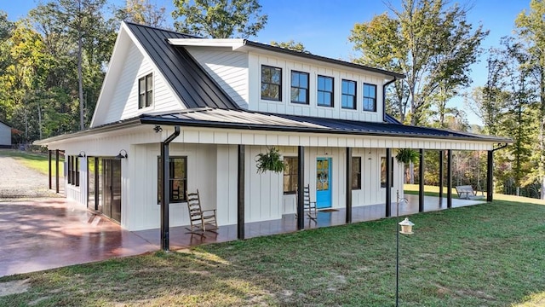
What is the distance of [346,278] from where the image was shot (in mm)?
5504

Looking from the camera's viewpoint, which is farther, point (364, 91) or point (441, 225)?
point (364, 91)

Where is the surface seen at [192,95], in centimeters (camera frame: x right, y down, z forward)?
(-226, -166, 997)

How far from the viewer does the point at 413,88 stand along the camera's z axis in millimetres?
25375

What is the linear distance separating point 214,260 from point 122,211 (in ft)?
13.5

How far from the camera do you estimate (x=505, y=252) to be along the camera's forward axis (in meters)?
7.08

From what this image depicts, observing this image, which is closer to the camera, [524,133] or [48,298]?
[48,298]

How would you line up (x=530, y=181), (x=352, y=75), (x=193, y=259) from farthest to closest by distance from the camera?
(x=530, y=181)
(x=352, y=75)
(x=193, y=259)

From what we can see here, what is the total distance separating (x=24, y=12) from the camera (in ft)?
123

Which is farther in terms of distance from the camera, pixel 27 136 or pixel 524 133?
pixel 27 136

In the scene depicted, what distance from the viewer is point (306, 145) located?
29.2 feet

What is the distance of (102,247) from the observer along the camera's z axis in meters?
7.29

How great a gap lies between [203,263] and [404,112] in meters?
27.2

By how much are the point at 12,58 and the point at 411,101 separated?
41334 mm

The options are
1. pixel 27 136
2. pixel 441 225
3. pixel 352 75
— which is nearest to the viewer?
pixel 441 225

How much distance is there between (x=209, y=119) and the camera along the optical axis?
7188 millimetres

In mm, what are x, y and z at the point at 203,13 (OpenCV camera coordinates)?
(-5437, -10973, 27469)

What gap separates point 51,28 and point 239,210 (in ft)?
113

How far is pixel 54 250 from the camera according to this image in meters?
7.10

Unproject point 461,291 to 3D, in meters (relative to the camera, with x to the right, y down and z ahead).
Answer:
(2.74, 1.99, 5.07)

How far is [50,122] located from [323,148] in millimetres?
30982

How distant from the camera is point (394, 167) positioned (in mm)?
14234

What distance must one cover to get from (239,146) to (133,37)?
21.6 ft
